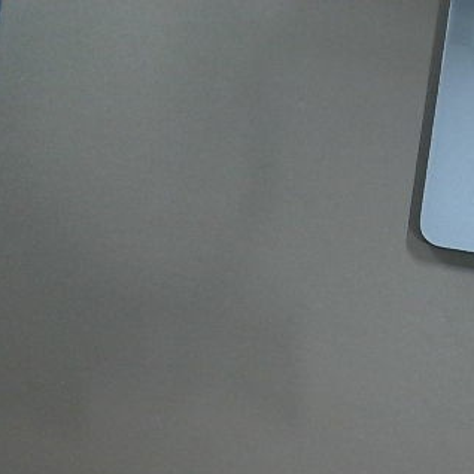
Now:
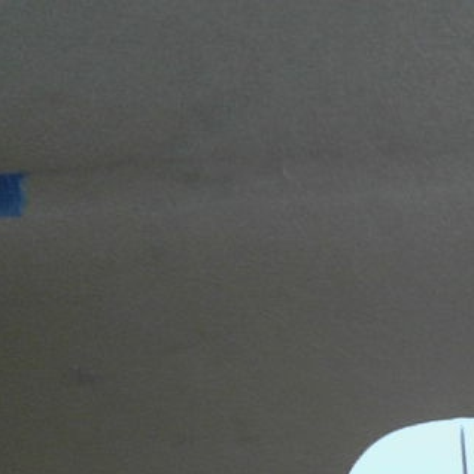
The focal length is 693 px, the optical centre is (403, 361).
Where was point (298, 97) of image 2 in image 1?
out of view
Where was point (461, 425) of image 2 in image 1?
out of view
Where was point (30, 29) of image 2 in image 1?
out of view
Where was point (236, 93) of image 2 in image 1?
out of view
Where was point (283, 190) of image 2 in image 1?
out of view
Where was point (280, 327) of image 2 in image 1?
out of view
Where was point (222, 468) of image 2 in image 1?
out of view
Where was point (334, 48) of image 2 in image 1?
out of view
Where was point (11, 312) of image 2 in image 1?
out of view
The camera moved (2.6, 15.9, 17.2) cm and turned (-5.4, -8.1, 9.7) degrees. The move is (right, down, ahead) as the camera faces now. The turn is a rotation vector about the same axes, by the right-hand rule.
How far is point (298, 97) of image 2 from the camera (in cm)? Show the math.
Same point in image 1: out of view, so can't triangulate
Estimated depth ≈ 15.6 cm
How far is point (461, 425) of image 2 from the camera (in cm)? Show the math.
Same point in image 1: out of view, so can't triangulate
Estimated depth ≈ 14.8 cm
